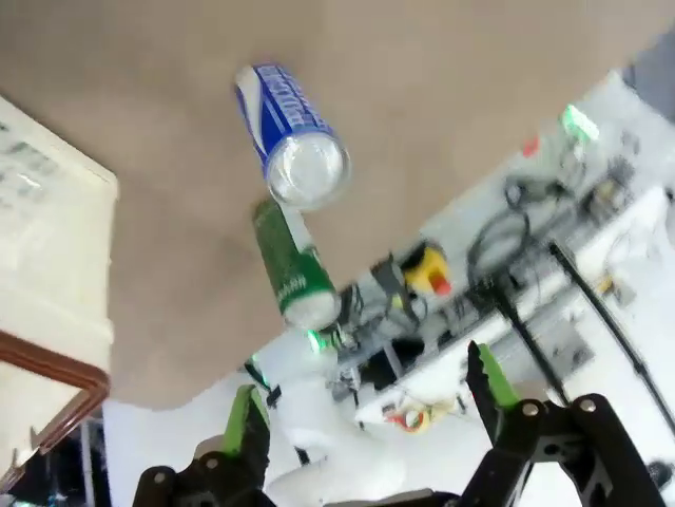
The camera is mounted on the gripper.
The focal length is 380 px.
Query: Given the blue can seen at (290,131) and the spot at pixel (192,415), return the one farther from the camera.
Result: the spot at pixel (192,415)
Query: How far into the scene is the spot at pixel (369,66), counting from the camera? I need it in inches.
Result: roughly 12.3 inches
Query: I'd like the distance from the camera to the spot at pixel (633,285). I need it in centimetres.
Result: roughly 115.9 centimetres
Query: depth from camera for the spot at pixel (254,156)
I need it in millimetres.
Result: roughly 344 millimetres
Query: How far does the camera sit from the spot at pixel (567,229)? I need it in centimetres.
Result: roughly 92.2 centimetres
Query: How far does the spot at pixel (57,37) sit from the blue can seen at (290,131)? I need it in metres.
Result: roughly 0.206 metres
